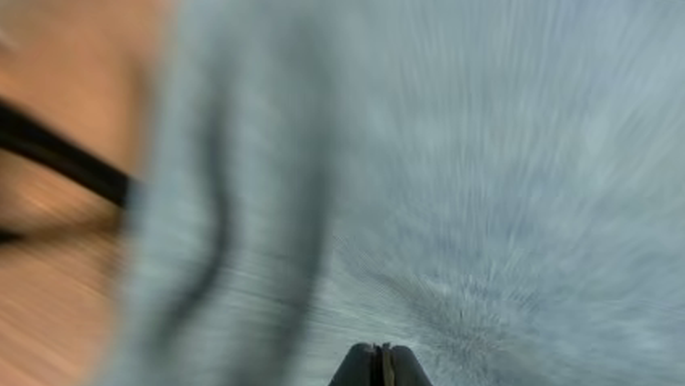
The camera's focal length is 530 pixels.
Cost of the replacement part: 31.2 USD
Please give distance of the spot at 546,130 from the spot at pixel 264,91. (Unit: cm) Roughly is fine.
14
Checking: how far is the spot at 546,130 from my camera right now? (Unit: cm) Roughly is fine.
22
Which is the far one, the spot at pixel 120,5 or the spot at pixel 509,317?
spot at pixel 120,5
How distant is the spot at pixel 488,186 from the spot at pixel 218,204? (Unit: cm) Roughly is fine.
14
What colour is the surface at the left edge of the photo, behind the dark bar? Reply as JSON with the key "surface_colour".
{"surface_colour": "orange-brown"}
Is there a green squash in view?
No, there is no green squash in view.
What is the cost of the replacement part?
31.2 USD
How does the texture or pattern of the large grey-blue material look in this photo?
It looks streaky, with fine blurred lines spreading outward from near the bottom.
